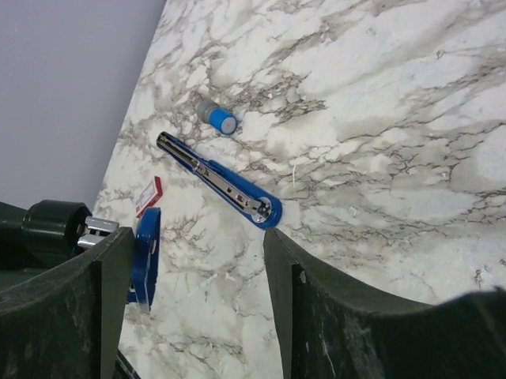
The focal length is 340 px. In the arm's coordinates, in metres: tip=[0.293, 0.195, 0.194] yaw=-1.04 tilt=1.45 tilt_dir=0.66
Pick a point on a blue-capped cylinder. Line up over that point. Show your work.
Blue-capped cylinder: at (212, 114)
Going straight down, the gripper lands at: (387, 296)
Error right in the picture ≈ -0.150 m
Error up in the picture ≈ 0.260 m
Picture right, in the arm's axes = (cos(yaw), sin(yaw)) = (cos(-1.04), sin(-1.04)) = (0.506, -0.862)
Picture up, in the arm's axes = (-sin(yaw), cos(yaw)) = (0.862, 0.506)
Move = error right × picture right + error up × picture up = -0.150 × (0.506, -0.862) + 0.260 × (0.862, 0.506) = (0.148, 0.261) m
New position = tip + move = (0.293, 0.195) + (0.148, 0.261) = (0.441, 0.456) m
Distance to move = √(0.148² + 0.261²) = 0.300 m
Lined up before the move (within 0.02 m)? 0.300 ≥ 0.02, so no
